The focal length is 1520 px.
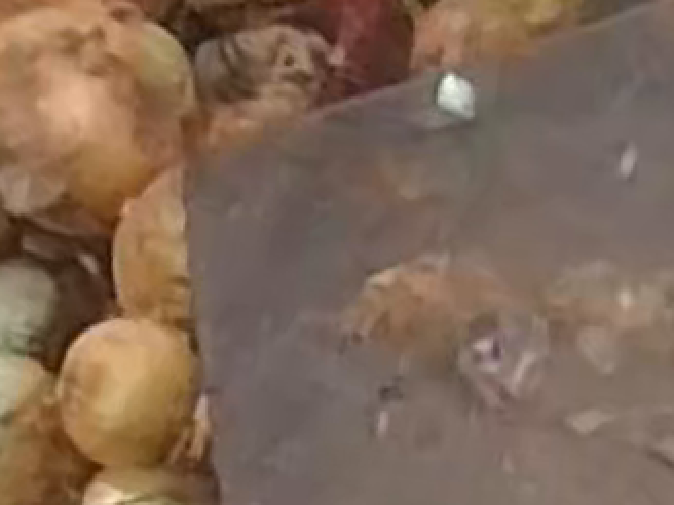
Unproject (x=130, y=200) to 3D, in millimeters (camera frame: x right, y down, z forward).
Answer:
(-91, -23, 688)

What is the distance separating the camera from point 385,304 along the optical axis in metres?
0.48

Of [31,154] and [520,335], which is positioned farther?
[31,154]

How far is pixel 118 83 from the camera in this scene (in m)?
0.69

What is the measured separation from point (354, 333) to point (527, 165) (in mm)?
83

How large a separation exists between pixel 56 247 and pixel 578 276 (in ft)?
1.05

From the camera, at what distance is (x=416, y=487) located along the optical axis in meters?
0.45

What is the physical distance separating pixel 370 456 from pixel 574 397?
6.5cm

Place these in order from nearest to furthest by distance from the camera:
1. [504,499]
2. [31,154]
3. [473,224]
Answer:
[504,499] < [473,224] < [31,154]

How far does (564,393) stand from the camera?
46.2 centimetres

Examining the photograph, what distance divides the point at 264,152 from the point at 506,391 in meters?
0.12

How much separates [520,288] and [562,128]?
62 millimetres

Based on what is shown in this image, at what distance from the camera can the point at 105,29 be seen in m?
0.69

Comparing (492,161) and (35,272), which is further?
(35,272)

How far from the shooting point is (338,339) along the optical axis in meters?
0.48

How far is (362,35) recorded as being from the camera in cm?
88.2

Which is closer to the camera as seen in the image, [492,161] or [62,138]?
[492,161]

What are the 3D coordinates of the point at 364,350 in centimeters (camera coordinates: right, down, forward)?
(0.9, 3.0, 47.6)

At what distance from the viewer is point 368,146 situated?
1.676ft

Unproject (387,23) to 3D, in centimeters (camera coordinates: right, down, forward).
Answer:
(3.0, -13.4, 89.3)

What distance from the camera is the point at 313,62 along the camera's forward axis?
867 mm

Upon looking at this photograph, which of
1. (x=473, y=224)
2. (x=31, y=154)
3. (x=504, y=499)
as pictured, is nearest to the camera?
(x=504, y=499)
